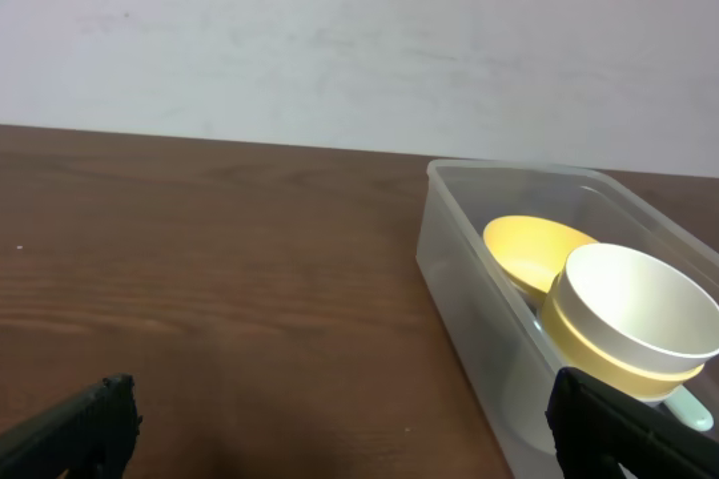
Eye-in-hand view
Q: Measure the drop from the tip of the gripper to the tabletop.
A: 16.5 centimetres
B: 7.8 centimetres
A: A
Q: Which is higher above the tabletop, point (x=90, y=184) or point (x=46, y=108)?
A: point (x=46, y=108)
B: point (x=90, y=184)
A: A
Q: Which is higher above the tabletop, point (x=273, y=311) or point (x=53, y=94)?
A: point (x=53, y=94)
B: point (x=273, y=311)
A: A
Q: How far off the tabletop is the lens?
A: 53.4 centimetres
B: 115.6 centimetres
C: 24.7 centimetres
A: C
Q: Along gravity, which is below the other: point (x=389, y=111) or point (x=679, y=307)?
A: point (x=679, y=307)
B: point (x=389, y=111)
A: B
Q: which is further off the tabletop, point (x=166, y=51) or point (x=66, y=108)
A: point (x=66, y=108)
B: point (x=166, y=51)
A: B
